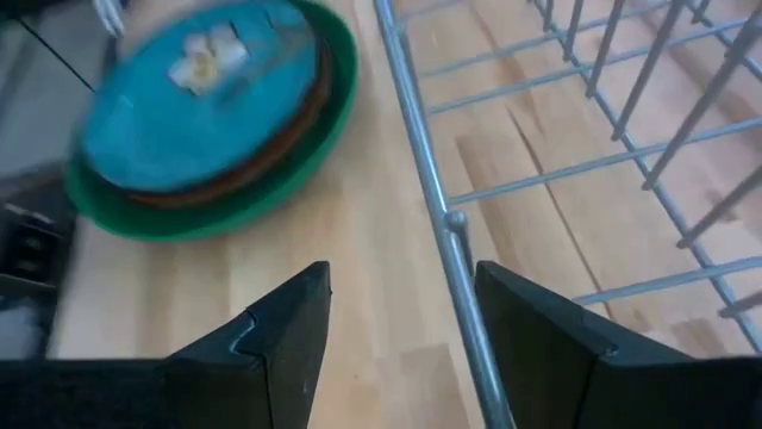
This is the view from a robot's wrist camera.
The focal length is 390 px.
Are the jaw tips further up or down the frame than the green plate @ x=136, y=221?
down
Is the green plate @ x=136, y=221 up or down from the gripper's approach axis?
down
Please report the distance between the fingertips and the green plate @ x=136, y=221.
0.239 meters
